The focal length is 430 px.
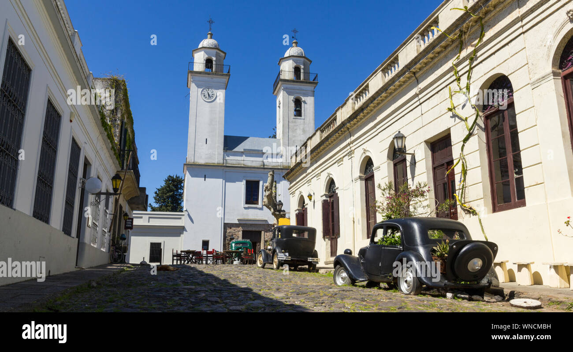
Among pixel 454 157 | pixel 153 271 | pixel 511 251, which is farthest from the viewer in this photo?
pixel 153 271

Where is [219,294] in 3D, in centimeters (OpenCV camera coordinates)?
(-108, 191, 693)

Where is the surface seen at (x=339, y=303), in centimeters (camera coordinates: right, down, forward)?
(72, 174, 586)

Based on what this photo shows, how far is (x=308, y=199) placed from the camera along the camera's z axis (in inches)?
837

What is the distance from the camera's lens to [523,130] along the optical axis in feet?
26.7

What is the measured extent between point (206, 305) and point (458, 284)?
3.88m

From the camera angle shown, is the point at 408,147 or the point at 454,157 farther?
the point at 408,147

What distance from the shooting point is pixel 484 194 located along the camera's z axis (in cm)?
916

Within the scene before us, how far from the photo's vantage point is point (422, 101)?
1180cm

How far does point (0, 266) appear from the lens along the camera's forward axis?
6.17 m

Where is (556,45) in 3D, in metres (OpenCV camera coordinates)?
(4.74, -2.28, 7.53)

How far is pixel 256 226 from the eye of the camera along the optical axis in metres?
34.7

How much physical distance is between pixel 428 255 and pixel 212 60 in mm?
33950

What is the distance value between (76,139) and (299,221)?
13192mm

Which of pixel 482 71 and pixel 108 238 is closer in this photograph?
pixel 482 71

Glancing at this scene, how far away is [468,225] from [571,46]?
4037 millimetres

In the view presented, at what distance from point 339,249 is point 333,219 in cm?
165

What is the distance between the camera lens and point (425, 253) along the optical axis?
7.22m

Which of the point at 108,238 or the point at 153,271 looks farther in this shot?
the point at 108,238

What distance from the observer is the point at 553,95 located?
24.5 feet

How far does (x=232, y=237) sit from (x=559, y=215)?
28.7 m

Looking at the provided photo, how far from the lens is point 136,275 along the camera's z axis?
1092 centimetres
